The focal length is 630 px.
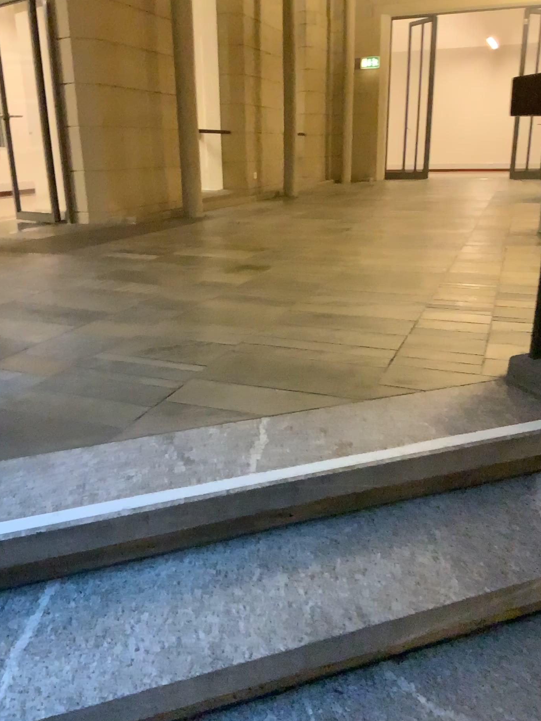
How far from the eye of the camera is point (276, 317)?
2809 millimetres

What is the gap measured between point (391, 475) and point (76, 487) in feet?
2.48

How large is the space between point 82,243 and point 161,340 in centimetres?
279

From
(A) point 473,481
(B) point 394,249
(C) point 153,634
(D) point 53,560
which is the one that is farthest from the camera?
(B) point 394,249

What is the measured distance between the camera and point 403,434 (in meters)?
1.68

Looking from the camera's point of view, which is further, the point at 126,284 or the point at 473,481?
the point at 126,284

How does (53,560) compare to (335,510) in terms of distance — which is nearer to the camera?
(53,560)

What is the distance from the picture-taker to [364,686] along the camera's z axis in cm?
129

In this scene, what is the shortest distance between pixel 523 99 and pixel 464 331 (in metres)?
0.97

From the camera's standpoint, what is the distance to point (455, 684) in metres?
1.28

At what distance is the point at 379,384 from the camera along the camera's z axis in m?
2.02

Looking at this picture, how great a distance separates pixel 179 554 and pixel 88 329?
58.6 inches

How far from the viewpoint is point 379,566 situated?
1.40m

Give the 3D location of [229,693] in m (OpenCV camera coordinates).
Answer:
(-0.08, 0.64, 1.21)

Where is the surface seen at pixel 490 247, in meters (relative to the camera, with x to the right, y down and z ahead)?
(1.58, -0.81, 4.47)

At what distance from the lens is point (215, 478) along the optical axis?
4.85ft

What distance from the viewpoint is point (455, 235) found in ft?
16.4

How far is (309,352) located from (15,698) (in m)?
1.51

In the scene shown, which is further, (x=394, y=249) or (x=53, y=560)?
(x=394, y=249)

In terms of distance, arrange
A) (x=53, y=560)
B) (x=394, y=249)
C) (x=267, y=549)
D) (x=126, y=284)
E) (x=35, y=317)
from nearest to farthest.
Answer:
1. (x=53, y=560)
2. (x=267, y=549)
3. (x=35, y=317)
4. (x=126, y=284)
5. (x=394, y=249)

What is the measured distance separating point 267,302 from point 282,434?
145 cm

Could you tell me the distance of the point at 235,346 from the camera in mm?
2413

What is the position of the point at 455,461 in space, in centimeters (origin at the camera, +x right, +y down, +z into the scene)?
(48, 26, 162)
